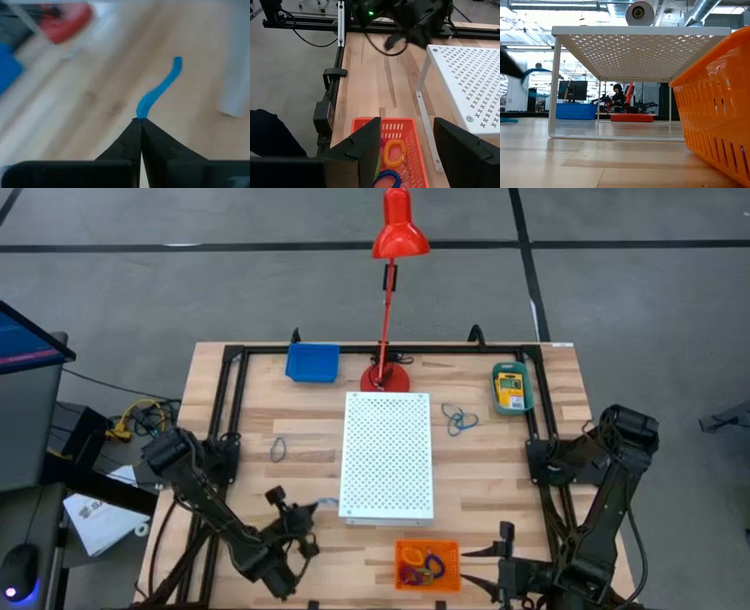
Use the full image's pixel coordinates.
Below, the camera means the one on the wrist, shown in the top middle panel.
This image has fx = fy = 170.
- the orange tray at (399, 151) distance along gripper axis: 6 inches
